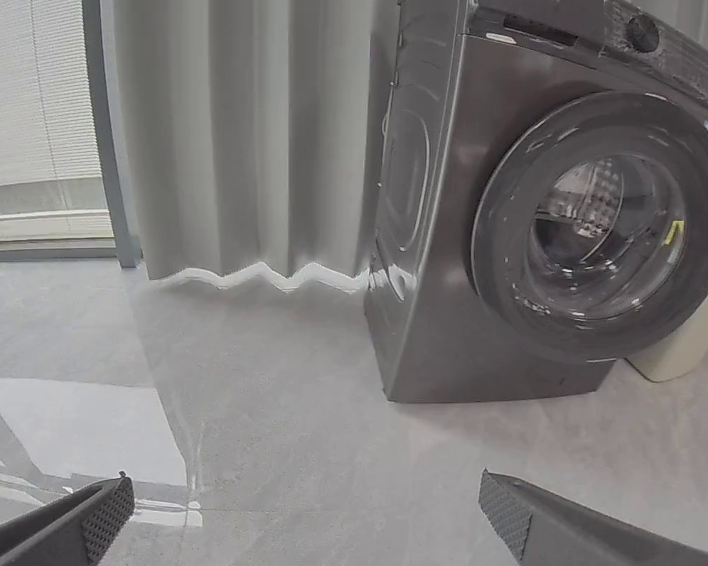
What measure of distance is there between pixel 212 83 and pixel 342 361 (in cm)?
79.0

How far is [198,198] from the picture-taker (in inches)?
39.75

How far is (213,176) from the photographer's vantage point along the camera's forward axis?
3.143 feet

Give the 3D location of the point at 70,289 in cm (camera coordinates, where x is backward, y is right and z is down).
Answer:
(-102.6, -95.5, 1.7)

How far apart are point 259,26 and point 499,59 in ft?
2.192

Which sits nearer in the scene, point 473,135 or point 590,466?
point 473,135

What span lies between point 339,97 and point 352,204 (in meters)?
0.308

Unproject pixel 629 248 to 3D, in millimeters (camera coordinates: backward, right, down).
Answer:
(-659, 554, -70)

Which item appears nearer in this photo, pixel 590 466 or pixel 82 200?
pixel 590 466

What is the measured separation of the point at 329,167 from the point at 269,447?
76.3 cm

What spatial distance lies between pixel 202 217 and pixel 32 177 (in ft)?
2.513

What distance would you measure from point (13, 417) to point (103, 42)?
1.015 metres

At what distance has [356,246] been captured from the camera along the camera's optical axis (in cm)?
115.3

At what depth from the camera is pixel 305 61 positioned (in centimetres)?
86.0

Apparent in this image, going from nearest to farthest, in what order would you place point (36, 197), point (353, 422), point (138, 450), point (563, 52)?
point (563, 52)
point (138, 450)
point (353, 422)
point (36, 197)

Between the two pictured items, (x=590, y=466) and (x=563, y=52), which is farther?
(x=590, y=466)

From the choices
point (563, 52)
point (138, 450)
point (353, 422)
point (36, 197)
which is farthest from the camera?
point (36, 197)

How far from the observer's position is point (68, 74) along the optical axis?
2.821 feet

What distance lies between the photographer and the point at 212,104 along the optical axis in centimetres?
85.7

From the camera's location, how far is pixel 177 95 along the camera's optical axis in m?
0.857

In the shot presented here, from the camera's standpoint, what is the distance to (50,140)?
0.975 metres

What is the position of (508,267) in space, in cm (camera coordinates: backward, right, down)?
(-60.4, 25.9, -2.7)

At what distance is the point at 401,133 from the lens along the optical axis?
2.414 ft
